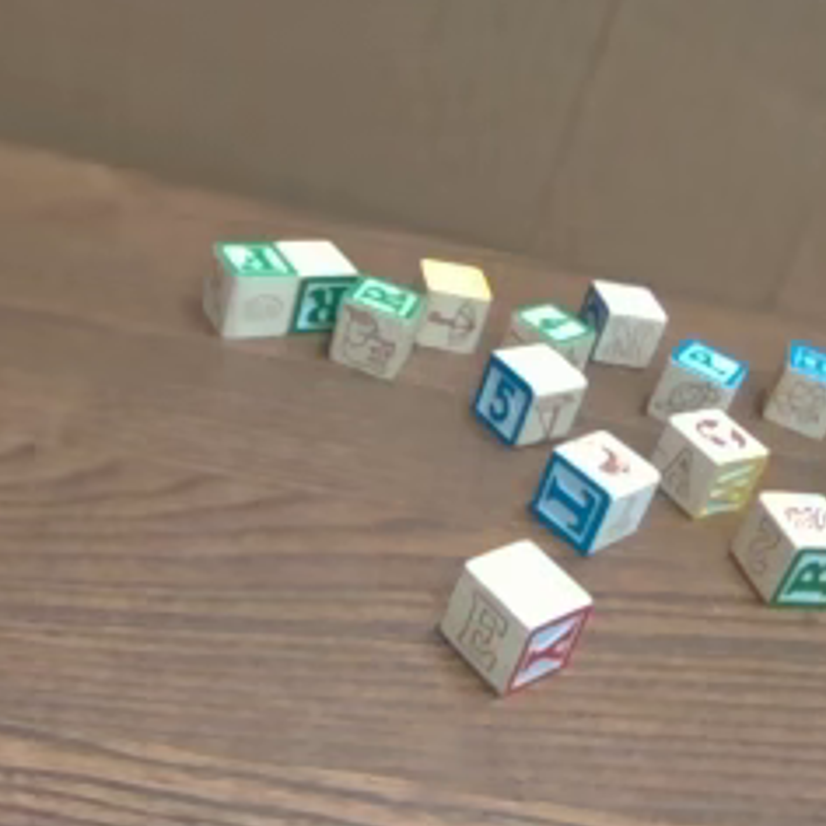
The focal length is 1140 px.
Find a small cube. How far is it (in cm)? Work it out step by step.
Location: (516, 621)
Endpoints: (470, 661), (559, 572)
Apparent size = sqrt((559 - 470)^2 + (661 - 572)^2) = 126 px
Actual size: about 3.9 cm
Depth = focal length * actual size / apparent size = 1140 * 3.9 / 126 = 35.3 cm
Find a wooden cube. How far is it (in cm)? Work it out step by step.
Location: (530, 383)
Endpoints: (511, 443), (548, 349)
Apparent size = sqrt((548 - 511)^2 + (443 - 349)^2) = 101 px
Actual size: about 4.2 cm
Depth = focal length * actual size / apparent size = 1140 * 4.2 / 101 = 47.4 cm
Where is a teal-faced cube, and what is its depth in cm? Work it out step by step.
Location: (383, 309)
Endpoints: (362, 368), (390, 285)
Apparent size = sqrt((390 - 362)^2 + (368 - 285)^2) = 88 px
Actual size: about 3.7 cm
Depth = focal length * actual size / apparent size = 1140 * 3.7 / 88 = 47.9 cm
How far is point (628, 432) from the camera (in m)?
0.504
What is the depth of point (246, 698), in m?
0.323
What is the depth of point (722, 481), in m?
0.445
